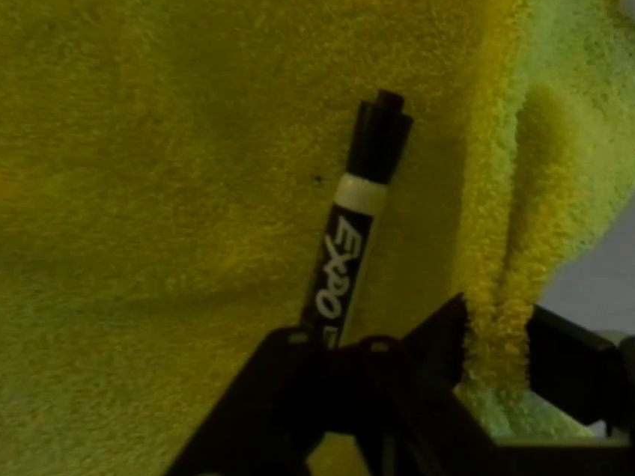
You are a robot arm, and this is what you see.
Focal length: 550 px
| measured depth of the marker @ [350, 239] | 6.8 in |
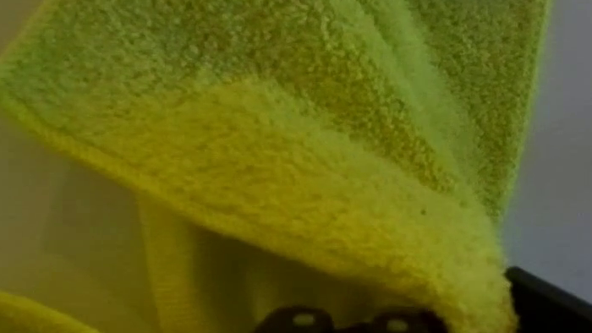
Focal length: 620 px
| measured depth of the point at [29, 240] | 8.6 in |
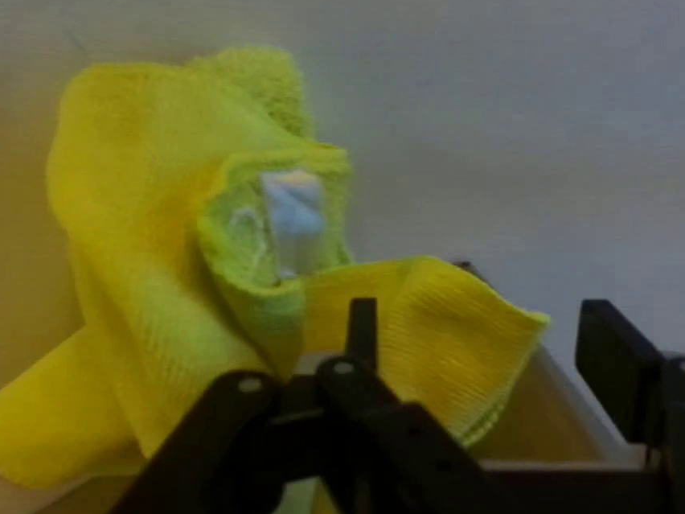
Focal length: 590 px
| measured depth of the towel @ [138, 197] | 6.5 in |
